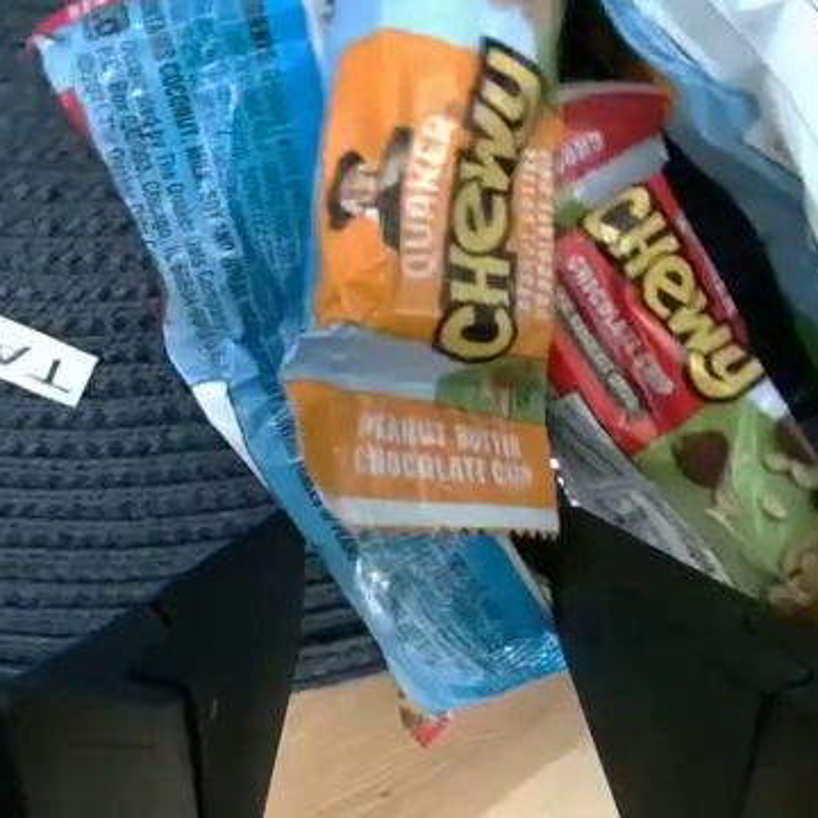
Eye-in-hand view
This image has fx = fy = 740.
Is the orange-red peanut butter bar at x=426, y=321 out of reach for the gripper fingertips if they can only go 2.9 centimetres in a straight line? (Y/N)
=> Y
From the wrist camera's view, toward which side should the red chewy bar at x=655, y=298 be moved to get in line with the gripper?
=> left
Horizontally in the photo, is the path from the red chewy bar at x=655, y=298 to the blue-white bar at x=189, y=160 to the right or to the left?
=> left
To land on the blue-white bar at x=189, y=160, should the orange-red peanut butter bar at x=426, y=321 move up or down on screen?
=> up
